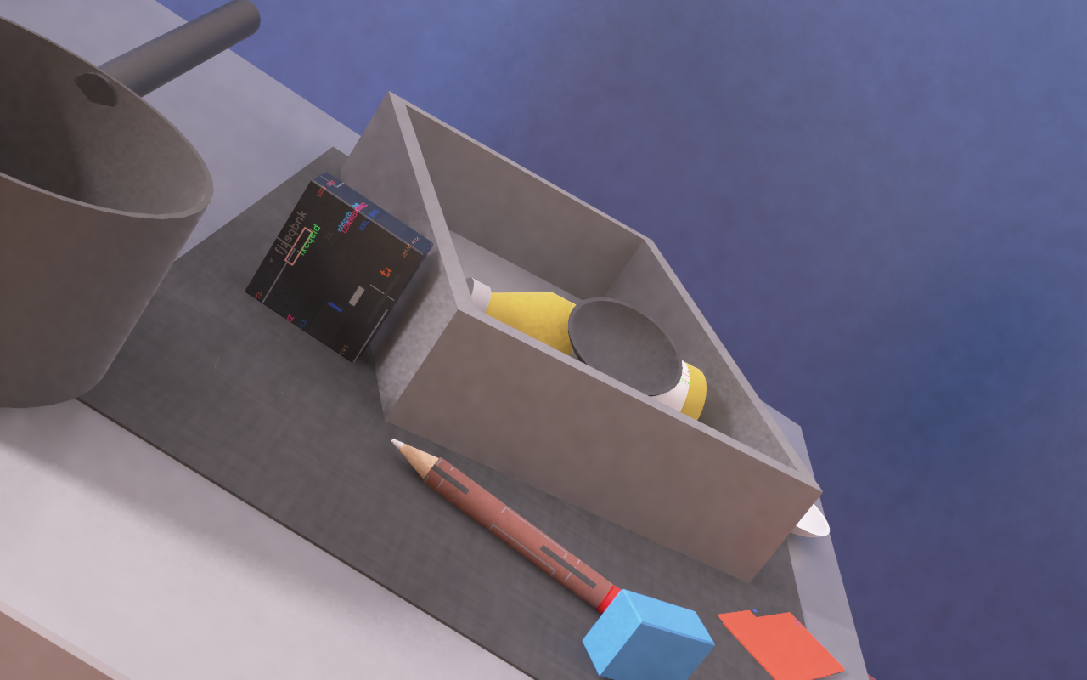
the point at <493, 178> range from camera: 104.2 cm.
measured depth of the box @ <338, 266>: 72.1 cm.
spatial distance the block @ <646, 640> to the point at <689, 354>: 38.1 cm.
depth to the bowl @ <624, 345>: 84.1 cm.
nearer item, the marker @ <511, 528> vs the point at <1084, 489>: The marker @ <511, 528>.
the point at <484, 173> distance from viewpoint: 103.8 cm.
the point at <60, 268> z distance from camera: 48.3 cm.
